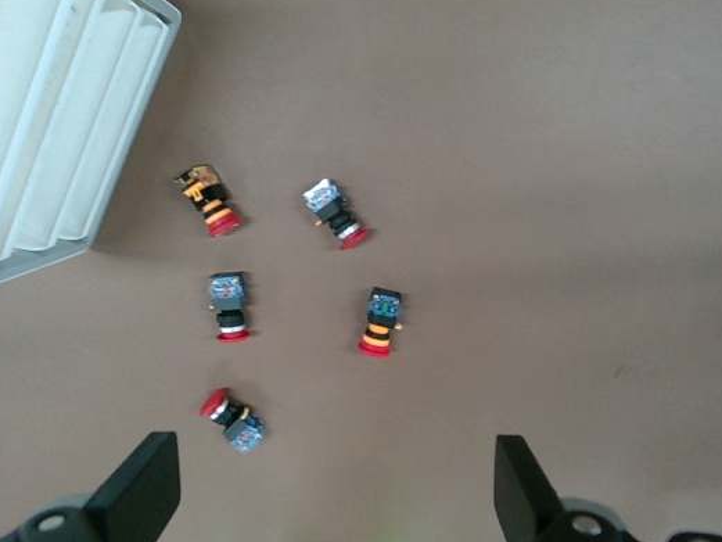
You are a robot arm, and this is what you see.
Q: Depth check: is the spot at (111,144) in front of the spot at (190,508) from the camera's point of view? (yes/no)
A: Yes.
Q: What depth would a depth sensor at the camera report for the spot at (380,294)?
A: 24.0 inches.
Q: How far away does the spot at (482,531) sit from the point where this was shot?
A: 27.9 inches.
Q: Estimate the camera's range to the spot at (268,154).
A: 23.7 inches.
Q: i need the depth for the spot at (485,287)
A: 25.0 inches.
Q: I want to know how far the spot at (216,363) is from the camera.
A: 25.9 inches.
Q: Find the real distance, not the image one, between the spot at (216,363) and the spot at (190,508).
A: 8.1 inches.
